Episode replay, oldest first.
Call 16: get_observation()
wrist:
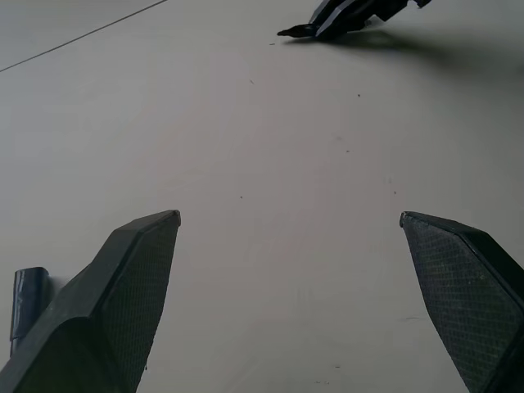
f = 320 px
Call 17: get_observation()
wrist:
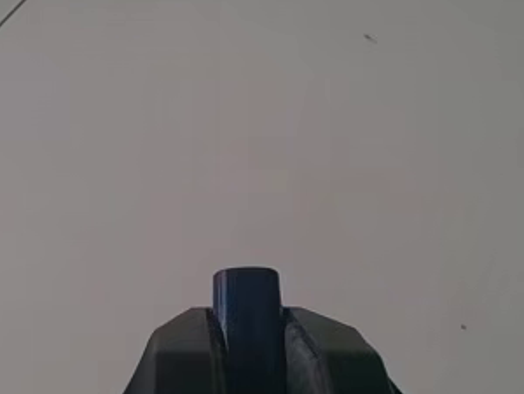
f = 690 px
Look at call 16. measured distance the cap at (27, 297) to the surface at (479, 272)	15.5 cm
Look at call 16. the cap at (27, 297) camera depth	12.8 cm
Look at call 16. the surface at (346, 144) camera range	21.9 cm
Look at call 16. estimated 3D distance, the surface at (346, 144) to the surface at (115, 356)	19.2 cm
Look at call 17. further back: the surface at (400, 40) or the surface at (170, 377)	the surface at (400, 40)
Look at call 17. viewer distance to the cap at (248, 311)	9.1 cm
